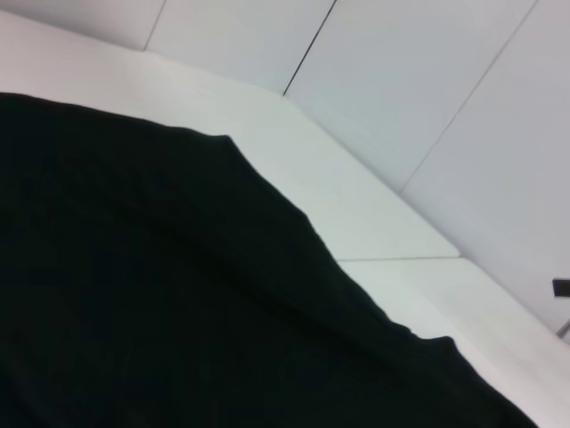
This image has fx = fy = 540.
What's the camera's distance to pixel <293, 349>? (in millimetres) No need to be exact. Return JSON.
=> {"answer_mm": 488}
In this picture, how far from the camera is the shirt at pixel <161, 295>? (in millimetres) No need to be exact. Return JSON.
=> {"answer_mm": 458}
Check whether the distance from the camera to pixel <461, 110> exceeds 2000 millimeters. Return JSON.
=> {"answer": false}
